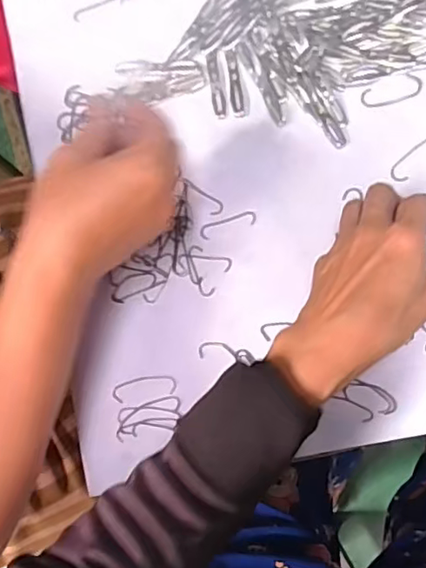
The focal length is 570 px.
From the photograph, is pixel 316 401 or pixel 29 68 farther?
pixel 29 68

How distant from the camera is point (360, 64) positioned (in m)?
0.438

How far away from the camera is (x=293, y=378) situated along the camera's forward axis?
0.303 meters

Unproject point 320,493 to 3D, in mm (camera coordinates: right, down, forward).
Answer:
(121, 238, 602)

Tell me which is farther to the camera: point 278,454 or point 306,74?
point 306,74

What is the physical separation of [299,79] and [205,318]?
188 mm

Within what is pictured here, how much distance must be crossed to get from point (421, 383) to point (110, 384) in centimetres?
23.0

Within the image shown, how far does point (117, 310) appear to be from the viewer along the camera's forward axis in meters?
0.453

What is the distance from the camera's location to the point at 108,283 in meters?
0.460

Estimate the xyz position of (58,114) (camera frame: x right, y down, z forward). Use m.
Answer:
(-0.118, -0.128, 0.510)

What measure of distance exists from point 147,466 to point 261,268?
0.178 meters

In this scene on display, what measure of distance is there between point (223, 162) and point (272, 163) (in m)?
0.038

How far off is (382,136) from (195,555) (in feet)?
1.039

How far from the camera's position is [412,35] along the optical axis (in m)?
0.433

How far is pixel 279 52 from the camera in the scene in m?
0.455

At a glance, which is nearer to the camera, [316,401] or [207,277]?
[316,401]

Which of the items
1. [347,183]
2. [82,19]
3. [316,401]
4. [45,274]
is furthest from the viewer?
[82,19]

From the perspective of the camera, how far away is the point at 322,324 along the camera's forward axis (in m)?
0.310

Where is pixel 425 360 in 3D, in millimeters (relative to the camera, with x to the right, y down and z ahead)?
(149, 53, 376)

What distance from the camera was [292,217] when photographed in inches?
16.99

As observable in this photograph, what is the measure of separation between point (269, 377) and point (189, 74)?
0.272 metres

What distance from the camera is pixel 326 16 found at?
17.60 inches

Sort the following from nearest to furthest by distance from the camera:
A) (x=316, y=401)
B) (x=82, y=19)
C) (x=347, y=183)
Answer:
1. (x=316, y=401)
2. (x=347, y=183)
3. (x=82, y=19)
